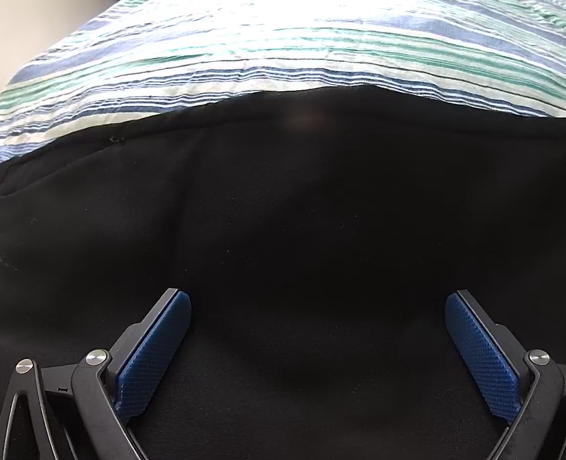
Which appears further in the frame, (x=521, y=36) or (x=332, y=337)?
(x=521, y=36)

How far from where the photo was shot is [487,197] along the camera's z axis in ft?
0.36

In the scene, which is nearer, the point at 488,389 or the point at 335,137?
the point at 488,389

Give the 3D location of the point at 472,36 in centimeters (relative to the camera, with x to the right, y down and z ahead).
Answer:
(17.8, -18.5, 20.1)

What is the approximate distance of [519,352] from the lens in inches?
2.43

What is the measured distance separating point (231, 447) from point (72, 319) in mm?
91

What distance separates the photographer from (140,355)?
0.08 metres

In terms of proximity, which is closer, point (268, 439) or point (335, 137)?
point (268, 439)

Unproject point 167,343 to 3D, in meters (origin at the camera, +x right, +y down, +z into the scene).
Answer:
(-0.041, 0.040, 0.095)

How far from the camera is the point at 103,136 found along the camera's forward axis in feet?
0.54

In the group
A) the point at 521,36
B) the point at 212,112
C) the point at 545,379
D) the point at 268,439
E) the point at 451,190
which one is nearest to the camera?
the point at 545,379

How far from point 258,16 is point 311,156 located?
24.7cm

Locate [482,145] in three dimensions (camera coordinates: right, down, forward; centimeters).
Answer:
(9.8, -4.1, 12.1)

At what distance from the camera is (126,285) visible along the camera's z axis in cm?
11.8

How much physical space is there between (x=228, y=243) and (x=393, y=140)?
8.3 centimetres

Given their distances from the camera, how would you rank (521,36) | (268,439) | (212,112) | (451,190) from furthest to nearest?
(521,36), (212,112), (451,190), (268,439)

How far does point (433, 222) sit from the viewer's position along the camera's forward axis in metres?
0.11

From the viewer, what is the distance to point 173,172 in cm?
13.5

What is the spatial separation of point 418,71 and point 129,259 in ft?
0.66

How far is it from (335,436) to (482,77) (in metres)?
0.23

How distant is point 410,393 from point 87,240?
0.505 feet

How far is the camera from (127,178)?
0.14 meters

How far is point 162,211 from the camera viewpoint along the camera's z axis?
0.13m
